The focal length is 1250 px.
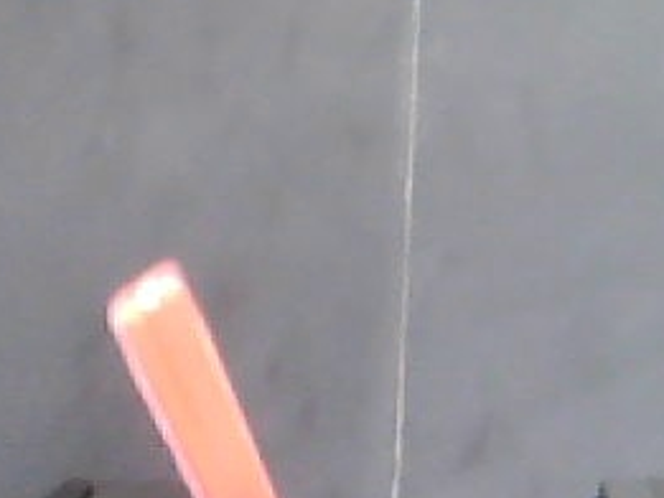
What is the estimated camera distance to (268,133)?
0.26m

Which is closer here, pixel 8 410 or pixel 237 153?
pixel 8 410

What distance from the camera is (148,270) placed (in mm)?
240

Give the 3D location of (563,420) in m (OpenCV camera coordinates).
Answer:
(0.045, 0.033, 0.239)

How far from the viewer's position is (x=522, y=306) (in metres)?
0.25

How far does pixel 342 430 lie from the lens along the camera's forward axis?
0.23 meters

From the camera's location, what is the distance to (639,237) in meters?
0.26

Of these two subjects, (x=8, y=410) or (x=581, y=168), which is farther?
(x=581, y=168)

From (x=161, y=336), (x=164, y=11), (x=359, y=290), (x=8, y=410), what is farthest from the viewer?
(x=164, y=11)

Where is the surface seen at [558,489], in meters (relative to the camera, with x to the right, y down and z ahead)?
(0.042, 0.045, 0.233)

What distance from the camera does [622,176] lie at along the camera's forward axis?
26.4 centimetres

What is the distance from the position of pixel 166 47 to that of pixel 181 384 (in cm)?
16.5

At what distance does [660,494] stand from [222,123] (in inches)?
6.45

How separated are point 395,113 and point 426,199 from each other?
21 millimetres

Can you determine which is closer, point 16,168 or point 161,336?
point 161,336

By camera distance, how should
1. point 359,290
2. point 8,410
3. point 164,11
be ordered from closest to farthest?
1. point 8,410
2. point 359,290
3. point 164,11

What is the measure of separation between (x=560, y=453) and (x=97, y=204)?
10.0 cm

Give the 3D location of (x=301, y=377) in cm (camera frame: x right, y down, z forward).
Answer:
(-0.6, 2.4, 23.5)

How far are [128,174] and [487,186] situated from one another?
7.3 centimetres

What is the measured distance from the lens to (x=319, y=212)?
0.25m

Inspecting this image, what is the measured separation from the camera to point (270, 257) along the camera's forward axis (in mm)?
244

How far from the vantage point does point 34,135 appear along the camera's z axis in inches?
9.77

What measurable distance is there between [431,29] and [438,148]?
0.03 m
